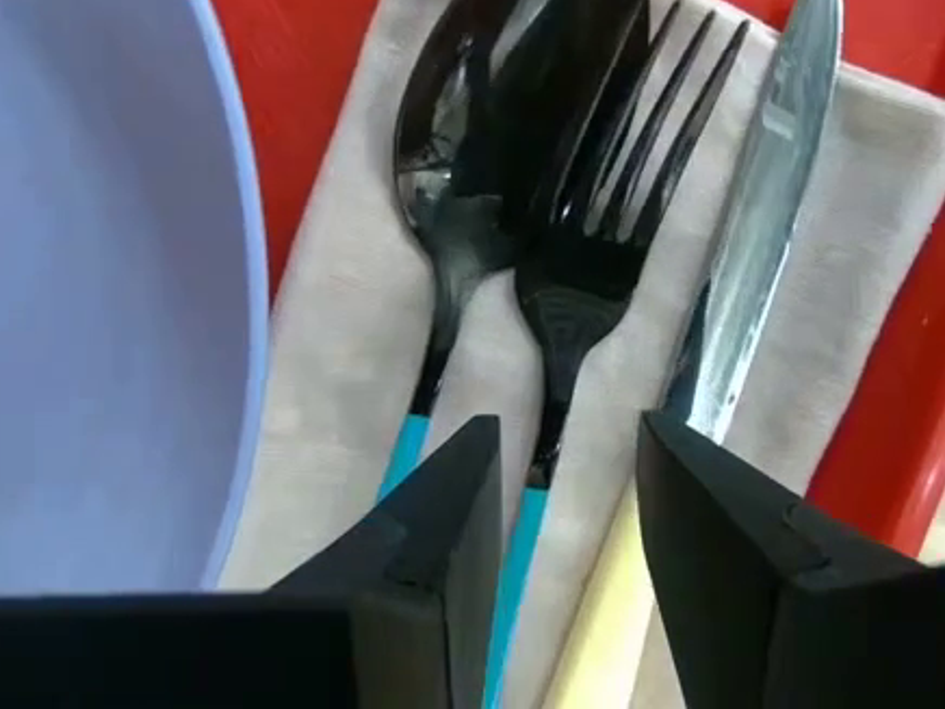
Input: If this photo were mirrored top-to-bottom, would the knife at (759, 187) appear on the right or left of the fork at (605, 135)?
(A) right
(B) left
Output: (A)
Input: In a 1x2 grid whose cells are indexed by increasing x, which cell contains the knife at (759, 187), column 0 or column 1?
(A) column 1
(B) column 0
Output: (A)
